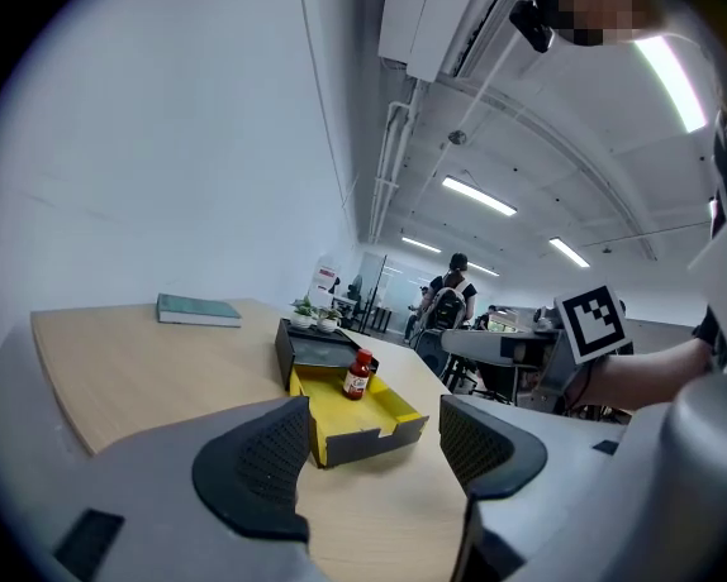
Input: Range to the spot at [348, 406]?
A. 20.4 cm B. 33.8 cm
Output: B
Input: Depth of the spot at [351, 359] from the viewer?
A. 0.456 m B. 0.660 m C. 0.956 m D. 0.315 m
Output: A
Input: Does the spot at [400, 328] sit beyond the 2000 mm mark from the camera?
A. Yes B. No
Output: A
